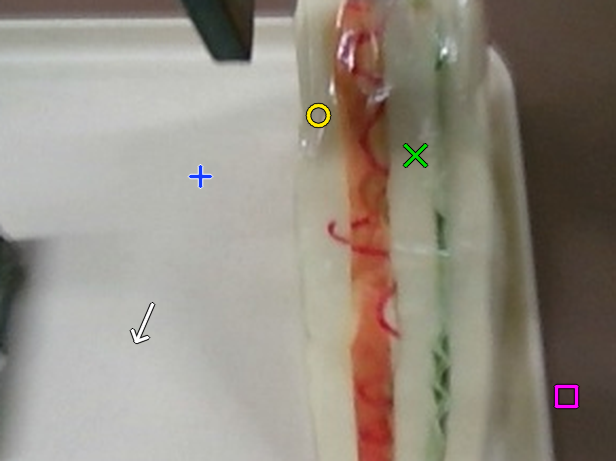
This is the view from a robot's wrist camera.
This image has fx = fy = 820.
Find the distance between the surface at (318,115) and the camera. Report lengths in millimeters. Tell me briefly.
Estimated at 200 mm.
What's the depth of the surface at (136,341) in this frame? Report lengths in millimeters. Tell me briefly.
It's about 273 mm away.
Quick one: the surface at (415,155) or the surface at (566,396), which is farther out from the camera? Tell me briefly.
The surface at (566,396) is more distant.
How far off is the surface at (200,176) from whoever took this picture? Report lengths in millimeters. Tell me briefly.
About 300 mm.
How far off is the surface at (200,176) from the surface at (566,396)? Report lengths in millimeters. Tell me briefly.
Roughly 148 mm.
